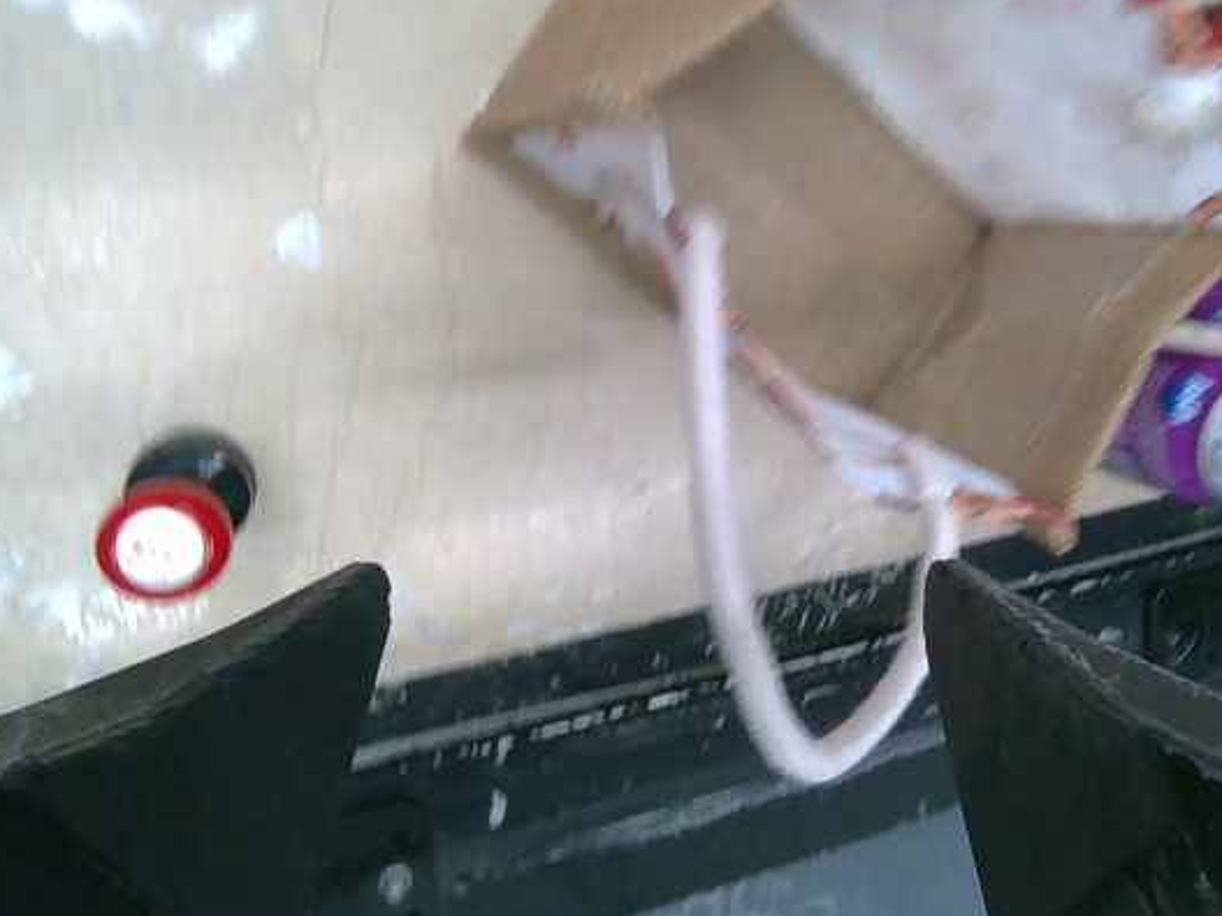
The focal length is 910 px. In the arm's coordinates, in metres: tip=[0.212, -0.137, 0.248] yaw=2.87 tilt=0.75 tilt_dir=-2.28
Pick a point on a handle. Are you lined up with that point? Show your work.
Handle: pixel (713, 469)
Where the gripper would land if lowered vertically: (465, 405)
Error right in the image ≈ 0.028 m
Error up in the image ≈ 0.008 m, ignoring height (the point only appears below the landing spot because of the viewpoint)
Image right, in the arm's axes = (cos(yaw), sin(yaw)) = (cos(2.87), sin(2.87)) = (-0.963, 0.268)
Image up, in the arm's axes = (-sin(yaw), cos(yaw)) = (-0.268, -0.963)
Move = error right × image right + error up × image up = 0.028 × (-0.963, 0.268) + 0.008 × (-0.268, -0.963) = (-0.029, 0.000) m
New position = tip + move = (0.212, -0.137) + (-0.029, 0.000) = (0.183, -0.137) m
Length of the move = √((-0.029)² + 0.000²) = 0.029 m
Lined up (within 0.02 m)? 0.029 ≥ 0.02, so no
